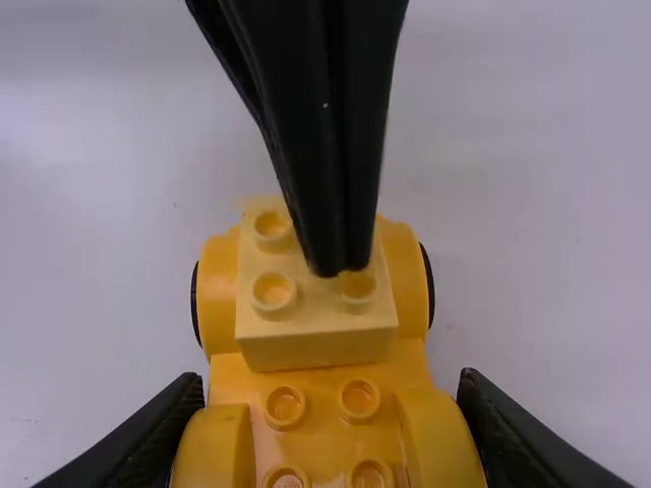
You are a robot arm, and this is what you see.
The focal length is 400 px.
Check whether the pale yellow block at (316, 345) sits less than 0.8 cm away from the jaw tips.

no

